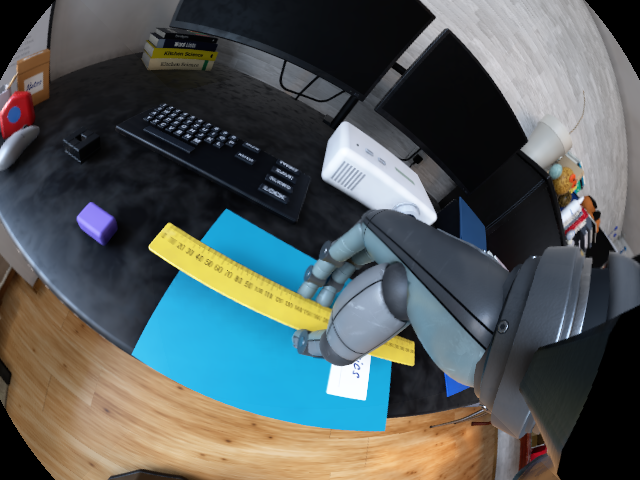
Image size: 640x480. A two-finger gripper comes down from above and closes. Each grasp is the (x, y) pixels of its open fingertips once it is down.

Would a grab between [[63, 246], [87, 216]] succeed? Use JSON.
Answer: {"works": false, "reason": "finger_hits_object"}

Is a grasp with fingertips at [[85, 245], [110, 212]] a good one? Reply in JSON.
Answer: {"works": true}

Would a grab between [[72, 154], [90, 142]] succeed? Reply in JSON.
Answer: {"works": false, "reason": "too_narrow"}

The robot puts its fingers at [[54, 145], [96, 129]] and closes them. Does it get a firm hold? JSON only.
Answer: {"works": false, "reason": "misses"}

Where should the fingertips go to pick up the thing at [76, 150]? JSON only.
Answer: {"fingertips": [[56, 158], [100, 137]]}

